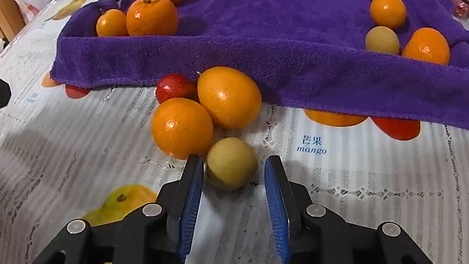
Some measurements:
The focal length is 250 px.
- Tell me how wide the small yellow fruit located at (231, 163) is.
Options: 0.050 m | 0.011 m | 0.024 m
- 0.024 m
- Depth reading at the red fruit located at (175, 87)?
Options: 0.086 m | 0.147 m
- 0.147 m
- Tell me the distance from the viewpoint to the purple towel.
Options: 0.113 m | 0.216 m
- 0.216 m
